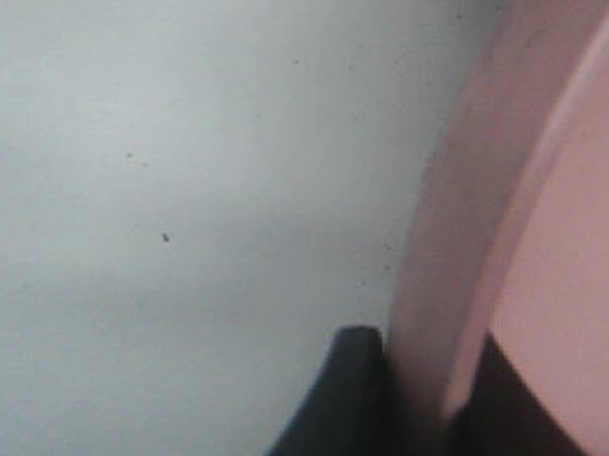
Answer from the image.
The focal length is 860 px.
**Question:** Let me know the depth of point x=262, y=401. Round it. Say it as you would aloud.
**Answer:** Twenty-four centimetres

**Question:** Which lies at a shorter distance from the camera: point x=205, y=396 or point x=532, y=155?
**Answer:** Point x=532, y=155

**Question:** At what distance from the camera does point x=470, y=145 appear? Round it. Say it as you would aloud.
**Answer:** Nine centimetres

